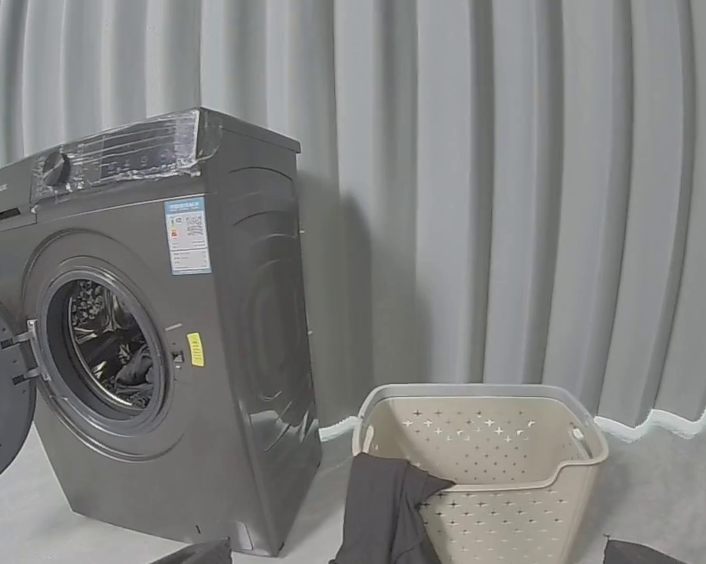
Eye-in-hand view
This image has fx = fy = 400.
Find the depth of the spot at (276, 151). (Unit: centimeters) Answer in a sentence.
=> The camera sees the spot at (276, 151) at a depth of 81.6 cm.
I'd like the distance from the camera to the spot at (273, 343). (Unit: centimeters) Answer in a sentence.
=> The spot at (273, 343) sits 78.8 cm from the camera.
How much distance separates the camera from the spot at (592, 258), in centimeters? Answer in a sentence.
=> In camera coordinates, the spot at (592, 258) has a depth of 97.9 cm.
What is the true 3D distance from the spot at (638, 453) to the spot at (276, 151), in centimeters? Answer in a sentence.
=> A string stretched from the spot at (638, 453) to the spot at (276, 151) would measure 125.4 cm.
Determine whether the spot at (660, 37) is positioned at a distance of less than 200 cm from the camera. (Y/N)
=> Y
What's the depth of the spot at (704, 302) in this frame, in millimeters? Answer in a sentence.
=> In this image, the depth of the spot at (704, 302) is roughly 927 mm.
